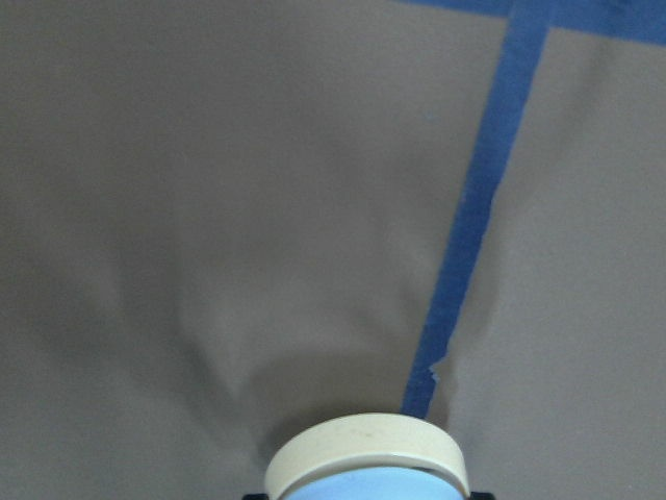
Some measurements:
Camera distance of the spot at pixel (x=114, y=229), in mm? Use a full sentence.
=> The spot at pixel (x=114, y=229) has a depth from the camera of 130mm.
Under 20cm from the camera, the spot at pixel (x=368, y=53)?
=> yes
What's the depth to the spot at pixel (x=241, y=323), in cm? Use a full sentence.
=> The spot at pixel (x=241, y=323) has a depth from the camera of 14.6cm.
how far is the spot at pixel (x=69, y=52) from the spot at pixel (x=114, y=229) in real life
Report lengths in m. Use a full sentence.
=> A straight line from the spot at pixel (x=114, y=229) to the spot at pixel (x=69, y=52) would be 0.045m long.
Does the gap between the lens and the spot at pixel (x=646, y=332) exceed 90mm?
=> yes
